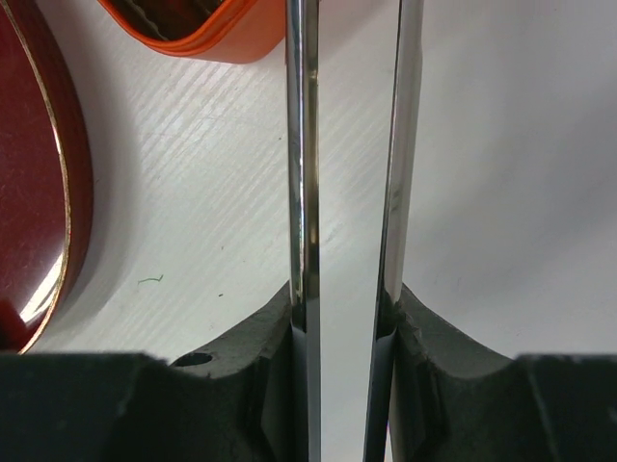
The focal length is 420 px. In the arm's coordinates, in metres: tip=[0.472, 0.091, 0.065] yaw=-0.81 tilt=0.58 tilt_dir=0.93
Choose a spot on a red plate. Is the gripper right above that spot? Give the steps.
Red plate: pixel (17, 172)
Where the gripper would land: (358, 231)
Gap right in the picture ≈ -0.179 m
Gap up in the picture ≈ 0.025 m
Picture right, in the arm's axes = (cos(yaw), sin(yaw)) = (cos(-0.81), sin(-0.81)) = (0.689, -0.724)
Picture up, in the arm's axes = (-sin(yaw), cos(yaw)) = (0.724, 0.689)
Move = gap right · picture right + gap up · picture up = -0.179 · (0.689, -0.724) + 0.025 · (0.724, 0.689) = (-0.105, 0.147) m
New position = tip + move = (0.472, 0.091) + (-0.105, 0.147) = (0.367, 0.238) m
Distance to move = √((-0.105)² + 0.147²) = 0.181 m
Lined up (within 0.02 m)? 0.181 ≥ 0.02, so no
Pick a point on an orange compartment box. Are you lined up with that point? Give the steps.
Orange compartment box: pixel (227, 31)
Where the gripper would land: (358, 231)
Gap right in the picture ≈ -0.037 m
Gap up in the picture ≈ 0.082 m
Picture right, in the arm's axes = (cos(yaw), sin(yaw)) = (cos(-0.81), sin(-0.81)) = (0.689, -0.724)
Picture up, in the arm's axes = (-sin(yaw), cos(yaw)) = (0.724, 0.689)
Move = gap right · picture right + gap up · picture up = -0.037 · (0.689, -0.724) + 0.082 · (0.724, 0.689) = (0.034, 0.083) m
New position = tip + move = (0.472, 0.091) + (0.034, 0.083) = (0.506, 0.174) m
Distance to move = √(0.034² + 0.083²) = 0.090 m
Lined up (within 0.02 m)? 0.090 ≥ 0.02, so no
